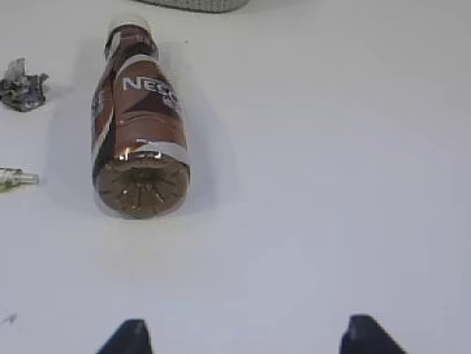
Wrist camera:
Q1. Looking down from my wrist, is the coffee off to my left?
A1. Yes

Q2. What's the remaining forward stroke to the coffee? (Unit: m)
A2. Roughly 0.261 m

